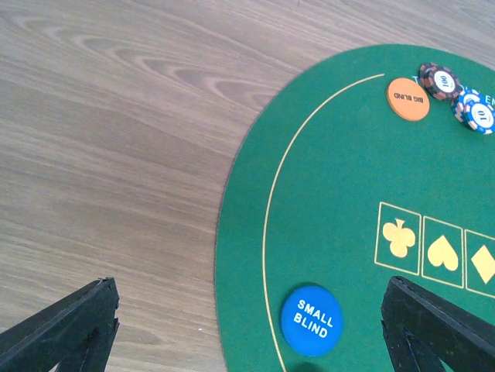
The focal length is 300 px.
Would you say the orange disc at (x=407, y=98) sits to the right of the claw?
yes
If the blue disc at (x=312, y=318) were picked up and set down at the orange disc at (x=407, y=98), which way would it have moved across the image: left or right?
right
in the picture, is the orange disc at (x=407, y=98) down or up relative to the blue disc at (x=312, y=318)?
up
